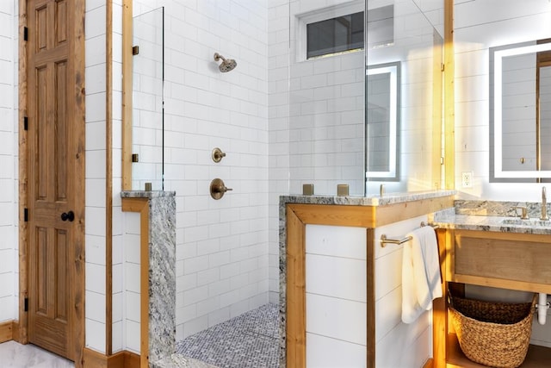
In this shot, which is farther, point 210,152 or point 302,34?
point 210,152

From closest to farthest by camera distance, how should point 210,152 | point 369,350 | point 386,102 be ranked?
point 369,350 < point 386,102 < point 210,152

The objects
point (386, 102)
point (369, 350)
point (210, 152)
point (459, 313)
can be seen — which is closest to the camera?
point (369, 350)

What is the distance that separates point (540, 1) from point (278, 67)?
1.99 meters

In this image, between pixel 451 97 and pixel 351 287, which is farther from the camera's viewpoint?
pixel 451 97

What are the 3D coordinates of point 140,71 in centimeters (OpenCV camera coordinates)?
(-79, -66, 249)

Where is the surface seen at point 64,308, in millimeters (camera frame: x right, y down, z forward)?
(-1336, 784, 2682)

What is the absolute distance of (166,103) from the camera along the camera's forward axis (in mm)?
2879

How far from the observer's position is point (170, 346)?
96.2 inches

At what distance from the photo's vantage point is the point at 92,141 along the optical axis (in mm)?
2461

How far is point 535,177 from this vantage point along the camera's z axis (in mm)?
2594

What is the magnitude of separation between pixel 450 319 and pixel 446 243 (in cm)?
60

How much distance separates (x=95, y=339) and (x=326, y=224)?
1.60m

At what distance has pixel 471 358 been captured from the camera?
2.42 meters

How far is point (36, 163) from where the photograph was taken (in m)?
2.85

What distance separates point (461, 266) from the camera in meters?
2.30

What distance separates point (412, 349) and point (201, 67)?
2.36m

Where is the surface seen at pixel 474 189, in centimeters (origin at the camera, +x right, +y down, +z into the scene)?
(130, 3, 277)

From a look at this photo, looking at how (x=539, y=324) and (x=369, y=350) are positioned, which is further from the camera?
(x=539, y=324)

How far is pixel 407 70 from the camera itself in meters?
2.33

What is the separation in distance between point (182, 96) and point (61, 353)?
6.10 ft

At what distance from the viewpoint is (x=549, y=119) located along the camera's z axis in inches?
100.0

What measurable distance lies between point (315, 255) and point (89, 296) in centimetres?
147
